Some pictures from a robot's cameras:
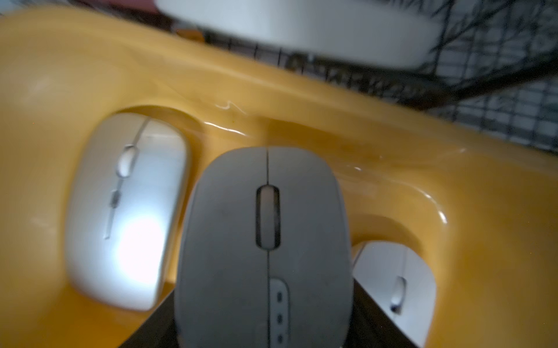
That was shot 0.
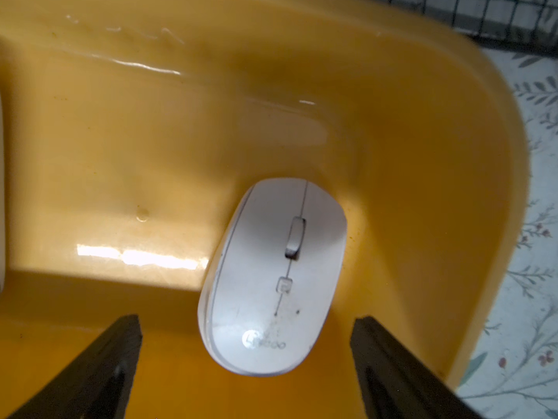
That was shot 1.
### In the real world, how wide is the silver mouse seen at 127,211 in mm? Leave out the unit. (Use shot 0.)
54

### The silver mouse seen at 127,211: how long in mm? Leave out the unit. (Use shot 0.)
102

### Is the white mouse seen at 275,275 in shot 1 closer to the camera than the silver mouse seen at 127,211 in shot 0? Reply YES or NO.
NO

